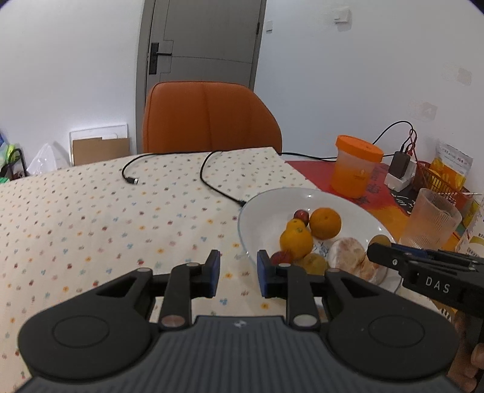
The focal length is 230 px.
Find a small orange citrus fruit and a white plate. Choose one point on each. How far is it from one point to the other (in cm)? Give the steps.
Small orange citrus fruit: pixel (325, 221), depth ≈ 26.8 cm
White plate: pixel (264, 216), depth ≈ 28.3 cm
Gap across the image ≈ 7.6 cm
Depth gap = 28.3 - 26.8 = 1.5 cm
Total distance = √(gap across the image² + depth gap²) = √(7.6² + 1.5²) = 7.7 cm
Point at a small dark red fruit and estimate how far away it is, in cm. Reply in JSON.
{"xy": [301, 214], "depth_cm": 28.8}
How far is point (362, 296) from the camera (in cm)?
7.6
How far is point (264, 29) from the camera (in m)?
1.33
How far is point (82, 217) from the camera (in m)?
0.26
